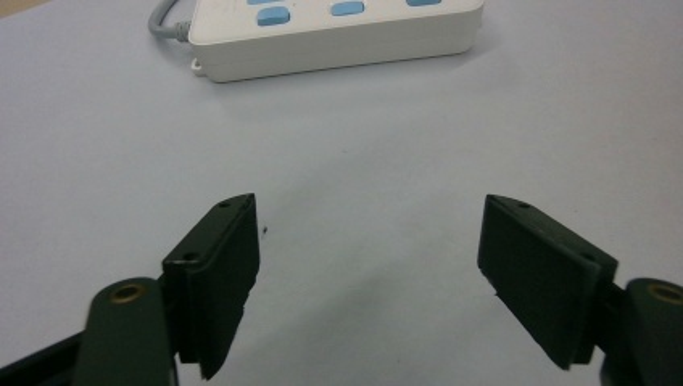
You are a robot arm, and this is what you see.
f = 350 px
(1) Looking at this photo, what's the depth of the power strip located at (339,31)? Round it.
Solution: Approximately 7 in.
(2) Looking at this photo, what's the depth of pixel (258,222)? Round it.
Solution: Approximately 6 in.
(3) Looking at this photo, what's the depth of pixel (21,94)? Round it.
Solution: Approximately 9 in.
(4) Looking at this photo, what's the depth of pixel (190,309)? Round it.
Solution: Approximately 3 in.
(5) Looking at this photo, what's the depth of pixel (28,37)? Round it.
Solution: Approximately 10 in.
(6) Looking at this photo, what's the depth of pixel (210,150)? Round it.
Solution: Approximately 7 in.
